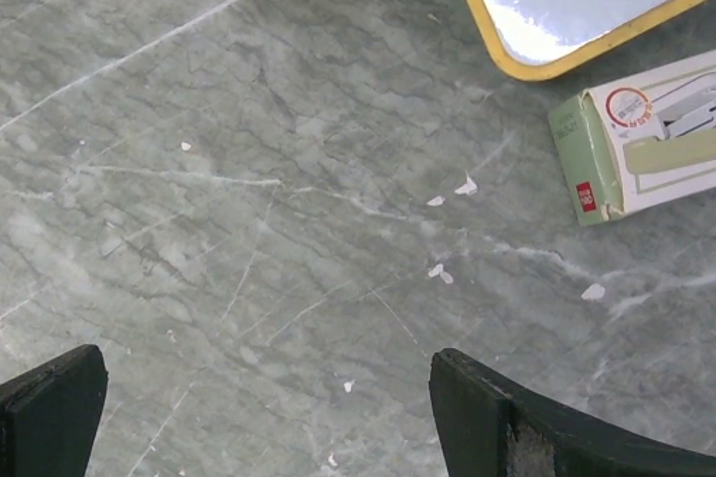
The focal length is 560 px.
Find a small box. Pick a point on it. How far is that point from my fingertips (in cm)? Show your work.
Where the fingertips would meet: at (276, 353), depth ≈ 14.9 cm
Small box: at (643, 139), depth ≈ 21.8 cm
Ahead = object depth - fingertip depth = 21.8 - 14.9 = 6.9 cm
Right of the fingertips ≈ 14.4 cm
Down from the fingertips ≈ -7.7 cm
Straight-line distance = √(ahead² + right² + down²) = √(6.9² + 14.4² + (-7.7)²) = 17.7 cm
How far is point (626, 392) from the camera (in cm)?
26.0
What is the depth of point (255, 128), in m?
0.256
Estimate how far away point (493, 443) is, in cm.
10.7
